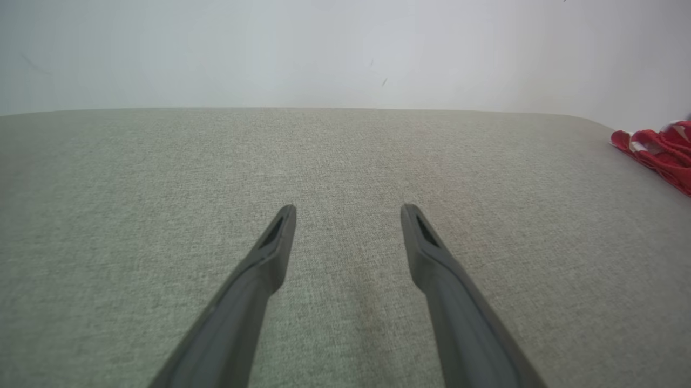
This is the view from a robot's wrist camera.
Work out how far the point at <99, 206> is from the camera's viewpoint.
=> approx. 15.0 cm
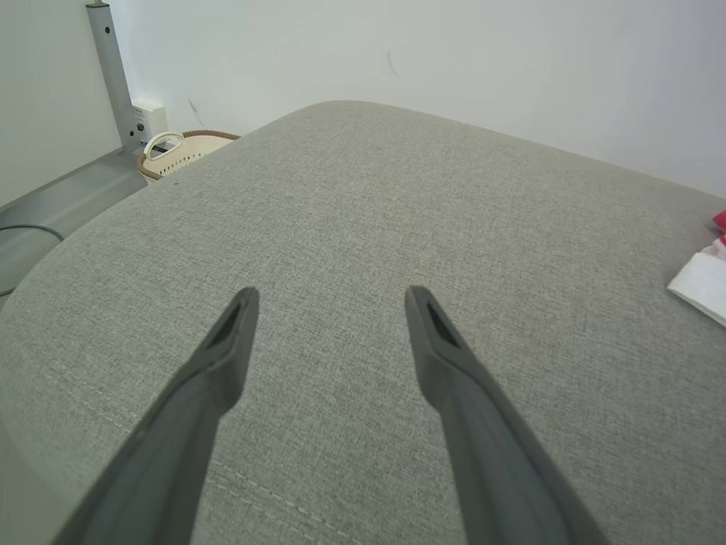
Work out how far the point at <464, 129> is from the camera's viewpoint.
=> approx. 40.3 cm
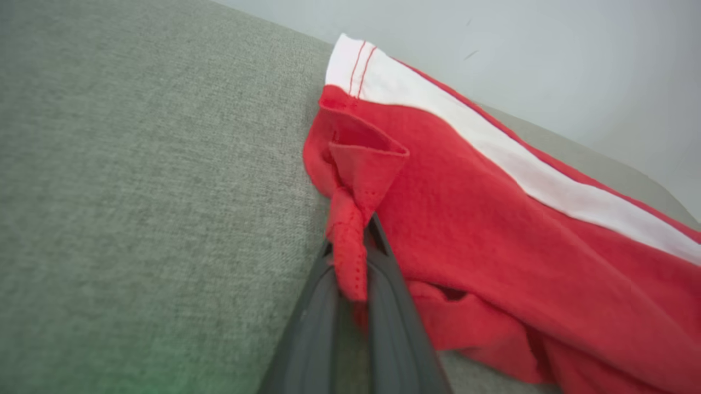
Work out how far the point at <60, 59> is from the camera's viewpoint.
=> approx. 8.4 cm
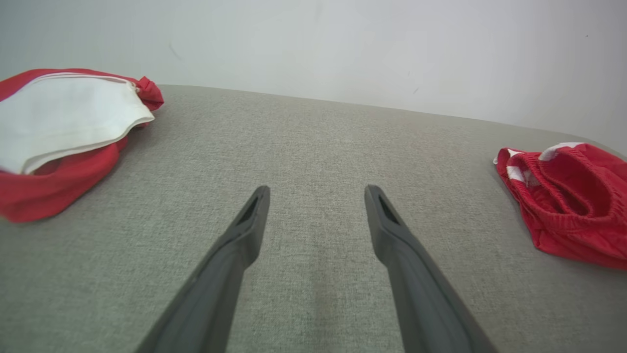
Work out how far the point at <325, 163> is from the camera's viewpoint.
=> approx. 23.5 cm
